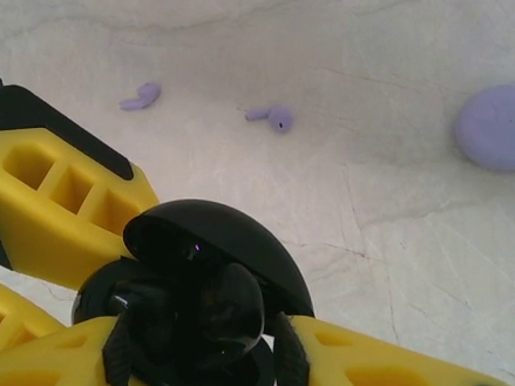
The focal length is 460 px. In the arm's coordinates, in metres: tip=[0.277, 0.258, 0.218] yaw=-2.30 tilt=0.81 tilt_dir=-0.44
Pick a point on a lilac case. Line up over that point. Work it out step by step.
Lilac case: at (506, 127)
Where the gripper would land: (201, 340)
Gap right in the picture ~ 0.125 m
Gap up in the picture ~ 0.101 m
Picture right, in the arm's axes = (cos(yaw), sin(yaw)) = (cos(-2.30), sin(-2.30)) = (-0.666, -0.746)
Picture up, in the arm's axes = (-sin(yaw), cos(yaw)) = (0.746, -0.666)
Move = gap right * picture right + gap up * picture up = 0.125 * (-0.666, -0.746) + 0.101 * (0.746, -0.666) = (-0.008, -0.161) m
Target = tip + move = (0.277, 0.258) + (-0.008, -0.161) = (0.269, 0.097) m
Length of the move = sqrt((-0.008)**2 + (-0.161)**2) = 0.161 m
Lined up to begin with (within 0.02 m)? 0.161 >= 0.02, so no
